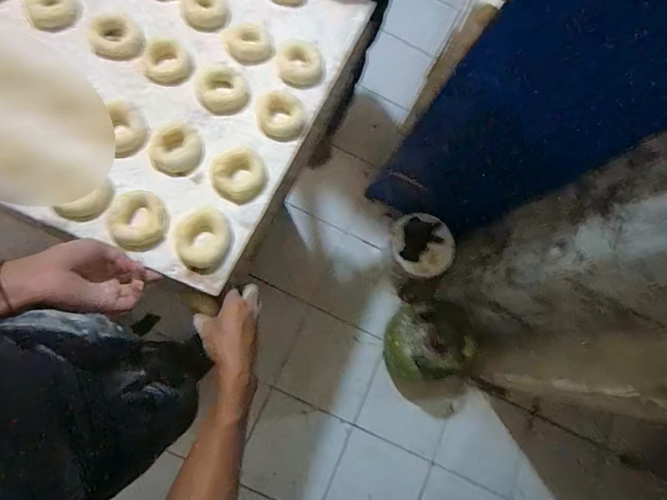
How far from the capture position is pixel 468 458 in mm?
1350

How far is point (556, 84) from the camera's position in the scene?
1.04 meters

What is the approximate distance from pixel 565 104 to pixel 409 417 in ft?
3.53

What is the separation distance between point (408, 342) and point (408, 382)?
0.23m

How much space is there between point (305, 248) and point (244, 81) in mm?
945

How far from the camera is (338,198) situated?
1487 millimetres

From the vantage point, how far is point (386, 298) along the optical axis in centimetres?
141.0

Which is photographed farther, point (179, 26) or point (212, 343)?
point (179, 26)

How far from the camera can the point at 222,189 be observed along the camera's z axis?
1.706ft

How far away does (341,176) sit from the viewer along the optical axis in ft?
4.86

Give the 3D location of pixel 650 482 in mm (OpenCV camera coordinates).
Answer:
(1039, 765, 1331)

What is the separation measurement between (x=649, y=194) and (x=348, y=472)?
114.4cm

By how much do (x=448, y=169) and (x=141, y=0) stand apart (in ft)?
3.25

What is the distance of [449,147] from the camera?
1.30 m

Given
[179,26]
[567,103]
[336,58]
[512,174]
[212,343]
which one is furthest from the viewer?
[512,174]

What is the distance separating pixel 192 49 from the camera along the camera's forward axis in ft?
1.93

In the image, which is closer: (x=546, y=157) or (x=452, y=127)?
(x=546, y=157)

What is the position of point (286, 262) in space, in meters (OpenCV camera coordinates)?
(-0.182, 0.046, 1.491)

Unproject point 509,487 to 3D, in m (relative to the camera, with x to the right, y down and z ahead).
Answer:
(0.572, 0.774, 1.307)

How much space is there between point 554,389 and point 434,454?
1.691 ft

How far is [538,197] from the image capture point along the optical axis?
113.5 cm

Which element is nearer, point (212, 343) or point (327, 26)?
point (212, 343)

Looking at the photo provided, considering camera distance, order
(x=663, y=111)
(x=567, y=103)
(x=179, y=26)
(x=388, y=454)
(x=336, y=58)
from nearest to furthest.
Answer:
(x=179, y=26), (x=336, y=58), (x=663, y=111), (x=567, y=103), (x=388, y=454)
